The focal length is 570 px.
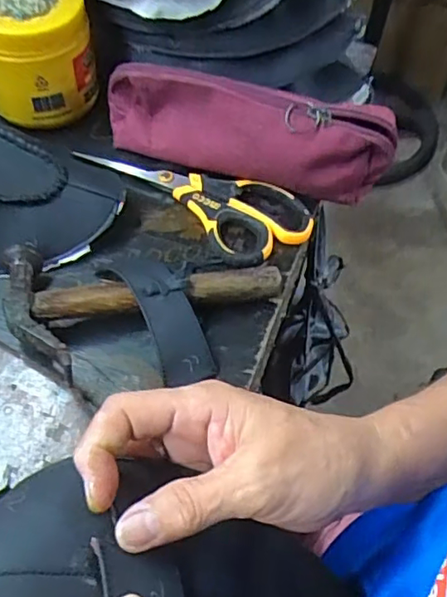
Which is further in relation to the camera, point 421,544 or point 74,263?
point 74,263

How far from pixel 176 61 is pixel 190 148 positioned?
0.10 meters

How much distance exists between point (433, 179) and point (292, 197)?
1284 millimetres

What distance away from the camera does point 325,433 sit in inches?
9.52

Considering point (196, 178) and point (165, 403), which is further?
point (196, 178)

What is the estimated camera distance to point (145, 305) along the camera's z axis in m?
0.37

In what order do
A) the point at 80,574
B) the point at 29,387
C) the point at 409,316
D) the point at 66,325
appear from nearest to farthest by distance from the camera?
the point at 80,574
the point at 29,387
the point at 66,325
the point at 409,316

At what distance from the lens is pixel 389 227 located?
1405 millimetres

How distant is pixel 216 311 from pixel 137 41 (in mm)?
268

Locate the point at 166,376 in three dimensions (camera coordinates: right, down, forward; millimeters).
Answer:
(-37, 50, 362)

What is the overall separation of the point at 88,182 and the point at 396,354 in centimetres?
98.0

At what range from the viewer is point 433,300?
1.36 m

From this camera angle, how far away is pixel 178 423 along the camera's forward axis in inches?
9.52

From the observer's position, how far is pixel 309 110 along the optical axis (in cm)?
44.4

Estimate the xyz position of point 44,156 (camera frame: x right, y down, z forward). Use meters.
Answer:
(-0.137, -0.107, 0.444)

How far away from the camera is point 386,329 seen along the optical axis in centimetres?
129.9

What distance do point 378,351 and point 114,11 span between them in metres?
0.95

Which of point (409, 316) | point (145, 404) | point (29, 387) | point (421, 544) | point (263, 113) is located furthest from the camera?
point (409, 316)

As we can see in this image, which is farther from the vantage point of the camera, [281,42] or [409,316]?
[409,316]

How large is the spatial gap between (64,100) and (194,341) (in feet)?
0.84

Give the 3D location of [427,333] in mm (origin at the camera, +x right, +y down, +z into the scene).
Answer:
(461, 81, 1315)

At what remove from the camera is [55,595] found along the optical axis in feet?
0.64

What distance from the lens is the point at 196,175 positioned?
1.540 feet
